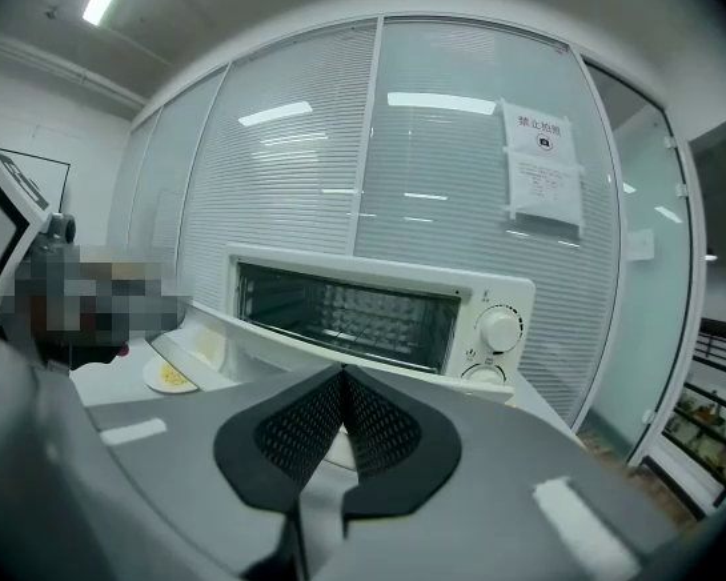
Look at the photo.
**Question:** depth of the surface at (337, 91)
I need it in cm. Return JSON.
**Answer:** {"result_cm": 63.4}

**Question:** Measure how much further back the surface at (432, 104) is relative to the knobs seen at (500, 329). I need it in cm. Return JSON.
**Answer:** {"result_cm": 38.9}

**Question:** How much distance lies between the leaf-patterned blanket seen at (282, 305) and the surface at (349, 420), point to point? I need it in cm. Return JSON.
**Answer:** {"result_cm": null}

